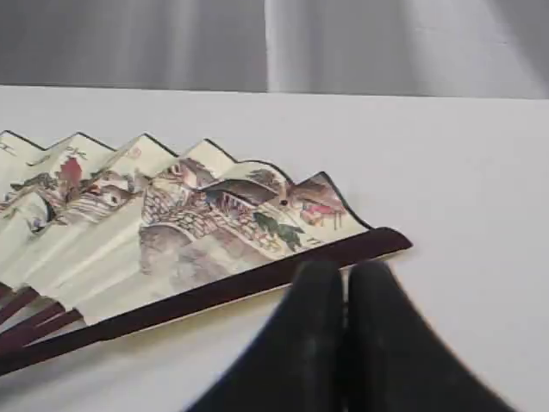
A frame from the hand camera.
Judging by depth only, is the spot at pixel 450,217 nearer to the viewer than the spot at pixel 383,0?
Yep
Judging by depth only, is the spot at pixel 519,104 nearer to the viewer than the spot at pixel 419,353?
Nope
Judging by depth only, is the spot at pixel 242,109 nearer to the viewer than the spot at pixel 484,252?
Nope
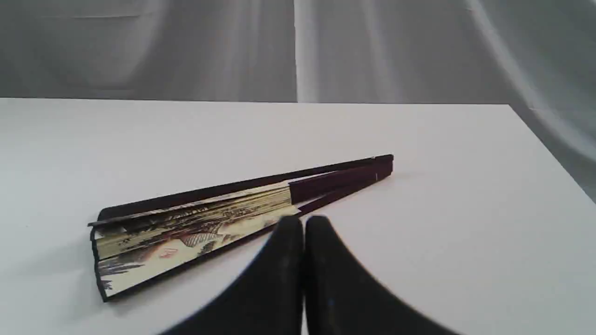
Judging by depth only, is the spot at pixel 297,145 nearer to the viewer than the spot at pixel 536,280?
Nope
Judging by depth only, is the spot at pixel 201,141 nearer to the viewer than the spot at pixel 517,70?
Yep
Judging by depth only, is the spot at pixel 142,142 nearer to the viewer than the spot at pixel 61,83?
Yep
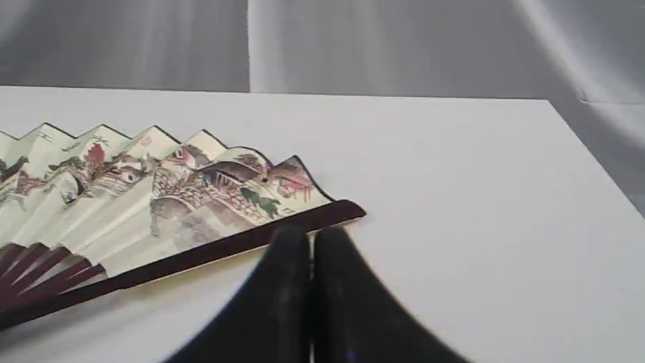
Judging by depth only, is the spot at pixel 295,179 nearer to the viewer than the spot at pixel 524,15?
Yep
Judging by depth only, is the spot at pixel 33,42 nearer to the viewer than the spot at pixel 134,107?
Nope
Judging by depth only, is the spot at pixel 133,31 nearer to the viewer than the spot at pixel 69,342?
Nope
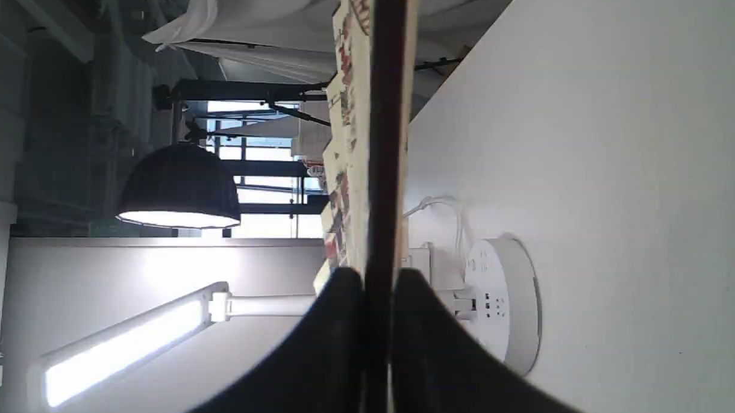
Judging by depth only, is the spot at pixel 39,183 nearer to the viewer than the spot at pixel 306,301?
Nope
Judging by depth only, is the spot at pixel 290,76 nearer to the viewer than the spot at pixel 14,362?
Yep
